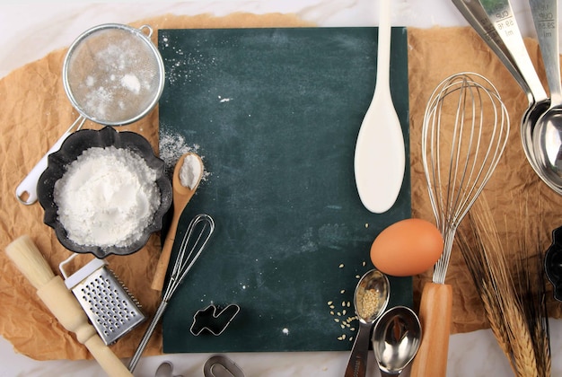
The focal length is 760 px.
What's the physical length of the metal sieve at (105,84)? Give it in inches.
Around 6.9 inches, longest side.
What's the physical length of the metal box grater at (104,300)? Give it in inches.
Around 2.9 inches, longest side.
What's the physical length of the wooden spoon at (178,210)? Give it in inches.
Around 4.4 inches, longest side.
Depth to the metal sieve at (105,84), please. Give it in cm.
The camera is 61.7 centimeters from the metal sieve at (105,84).
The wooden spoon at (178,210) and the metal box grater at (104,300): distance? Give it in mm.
~91 millimeters
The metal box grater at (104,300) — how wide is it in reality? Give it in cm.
I'd say 3.6 centimeters.
